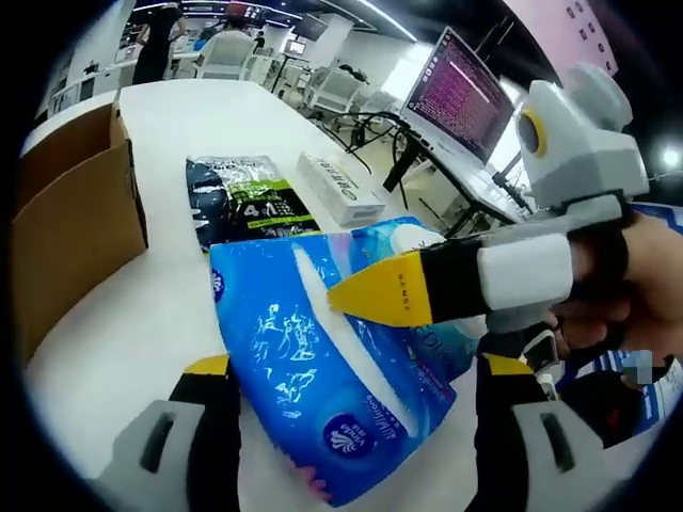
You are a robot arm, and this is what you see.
camera to the pack at <320, 373> distance pls
=> 8.5 centimeters
camera to pixel <421, 411> distance pls
=> 8.8 centimeters
camera to pixel <338, 104> distance pls
=> 223.9 centimeters
camera to pixel <247, 434> distance pls
=> 8.6 centimeters
